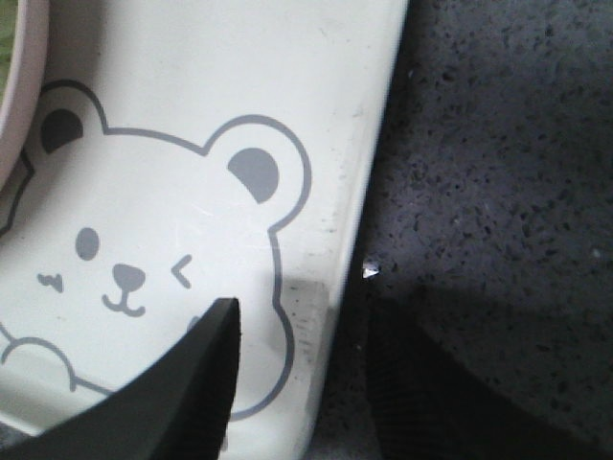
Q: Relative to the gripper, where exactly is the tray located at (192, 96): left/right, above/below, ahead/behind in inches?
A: Left 1.4 in, up 2.1 in, forward 2.0 in
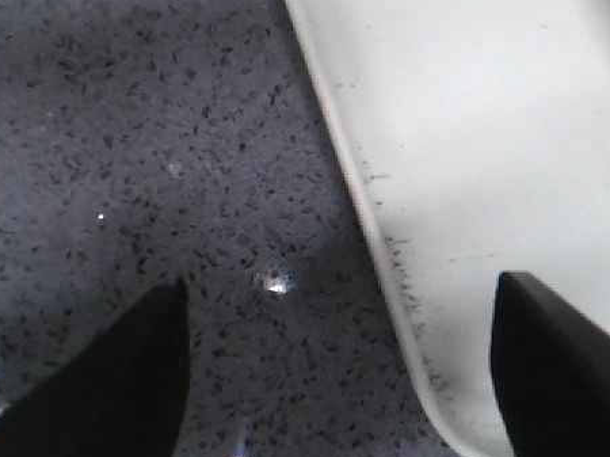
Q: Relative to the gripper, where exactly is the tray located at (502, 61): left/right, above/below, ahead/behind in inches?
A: Right 1.8 in, up 1.1 in, forward 3.0 in
